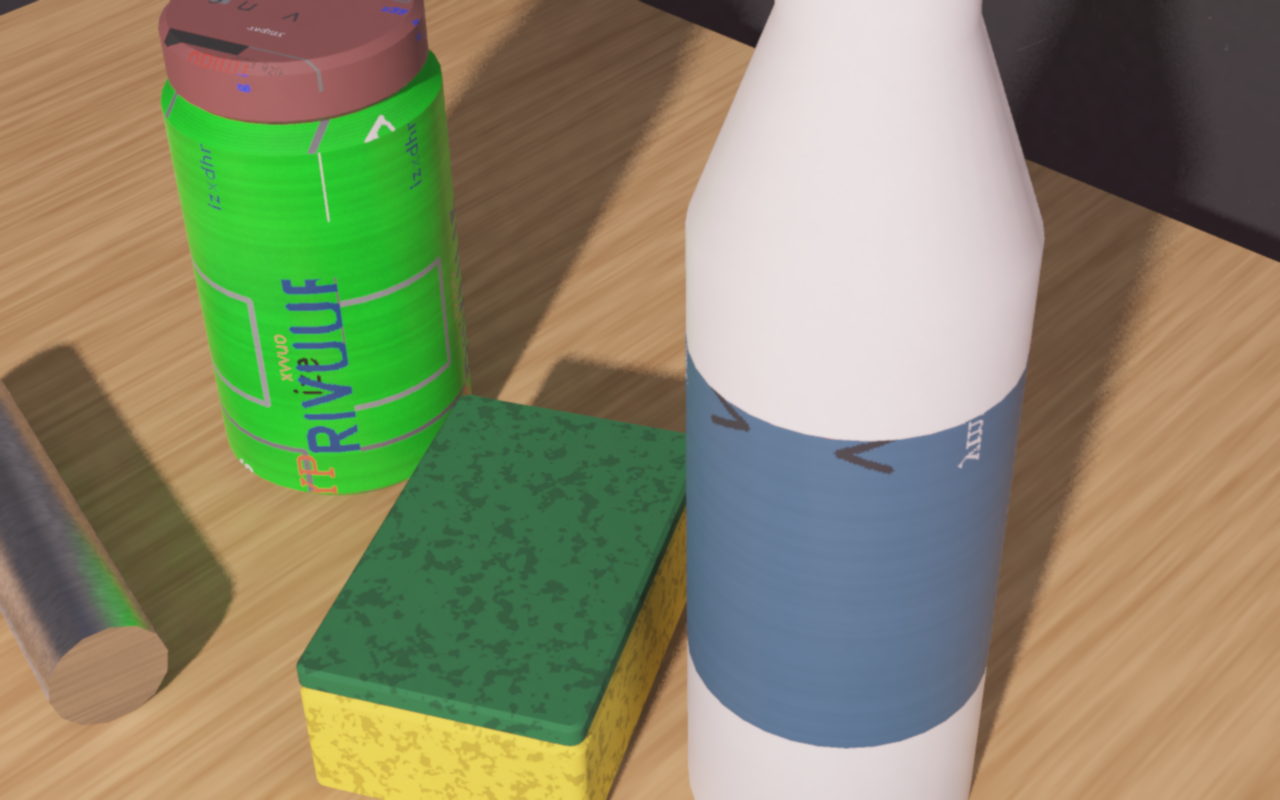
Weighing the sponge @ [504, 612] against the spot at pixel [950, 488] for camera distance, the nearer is the spot at pixel [950, 488].
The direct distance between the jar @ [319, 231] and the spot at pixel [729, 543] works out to 0.136 metres.
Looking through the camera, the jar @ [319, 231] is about 0.422 metres away.
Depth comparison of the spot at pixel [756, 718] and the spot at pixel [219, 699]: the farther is the spot at pixel [219, 699].
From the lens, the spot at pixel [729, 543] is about 0.339 metres away.
